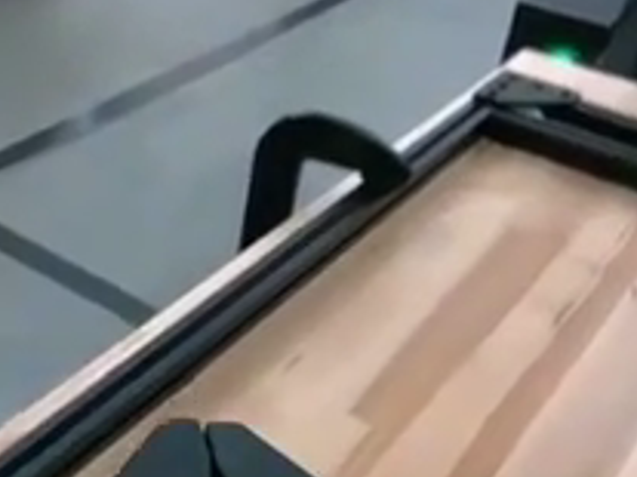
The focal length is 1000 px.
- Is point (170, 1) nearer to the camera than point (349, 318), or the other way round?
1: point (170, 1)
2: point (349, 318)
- 2
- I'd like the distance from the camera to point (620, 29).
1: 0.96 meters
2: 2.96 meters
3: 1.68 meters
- 3
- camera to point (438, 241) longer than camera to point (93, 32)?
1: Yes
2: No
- 2
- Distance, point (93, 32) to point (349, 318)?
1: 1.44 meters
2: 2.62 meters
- 2
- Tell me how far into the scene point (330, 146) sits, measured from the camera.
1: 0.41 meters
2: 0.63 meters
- 2
